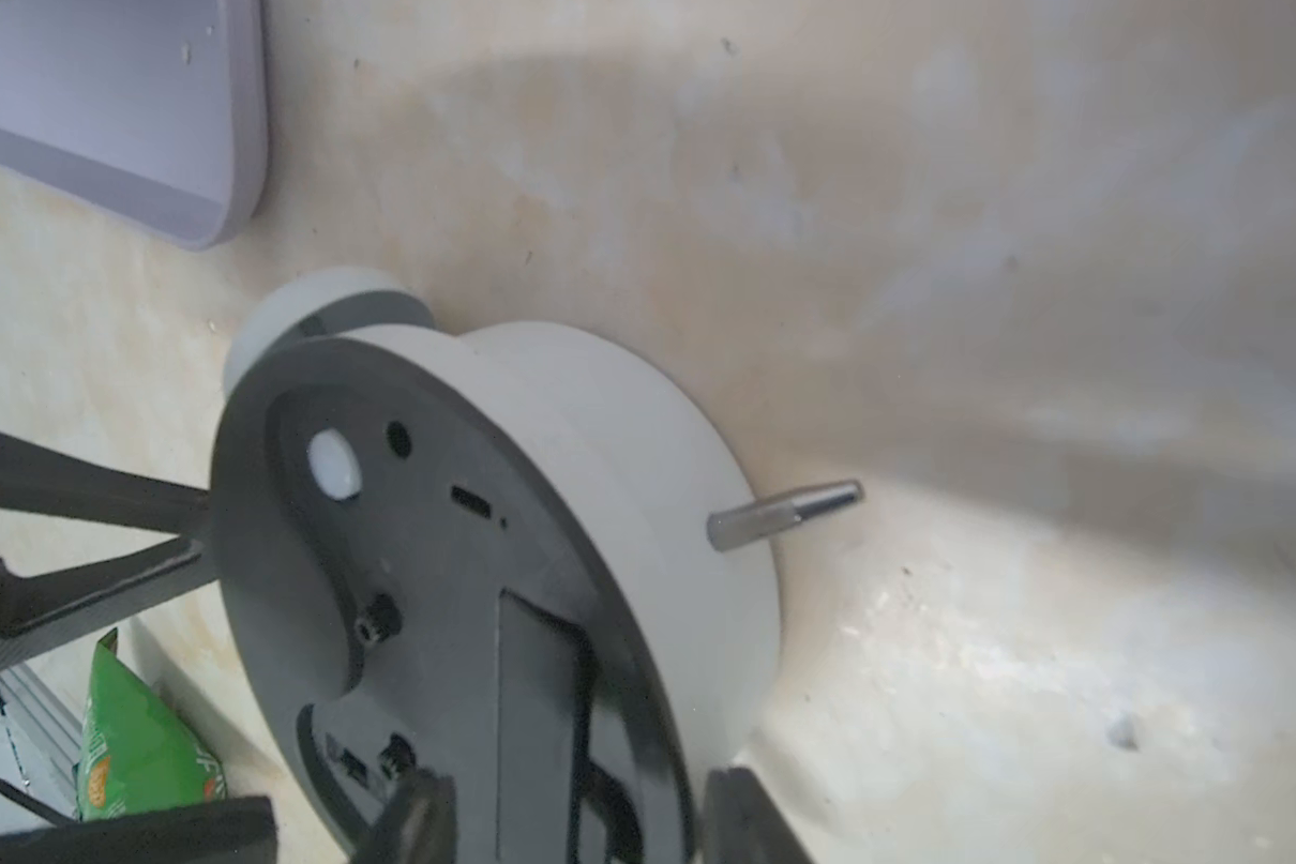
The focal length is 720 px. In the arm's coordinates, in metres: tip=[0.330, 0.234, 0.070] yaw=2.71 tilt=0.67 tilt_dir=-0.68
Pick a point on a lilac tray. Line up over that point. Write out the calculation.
Lilac tray: pixel (99, 78)
Spot straight below the gripper: (618, 738)
Error right in the image ≈ -0.247 m
Error up in the image ≈ 0.089 m
Image right, in the arm's axes = (cos(yaw), sin(yaw)) = (cos(2.71), sin(2.71)) = (-0.908, 0.418)
Image up, in the arm's axes = (-sin(yaw), cos(yaw)) = (-0.418, -0.908)
Move = error right * image right + error up * image up = -0.247 * (-0.908, 0.418) + 0.089 * (-0.418, -0.908) = (0.187, -0.184) m
Goal = tip + move = (0.330, 0.234) + (0.187, -0.184) = (0.517, 0.050) m
Distance to move = sqrt(0.187^2 + (-0.184)^2) = 0.262 m
Lined up before the move (within 0.02 m)? 0.262 >= 0.02, so no
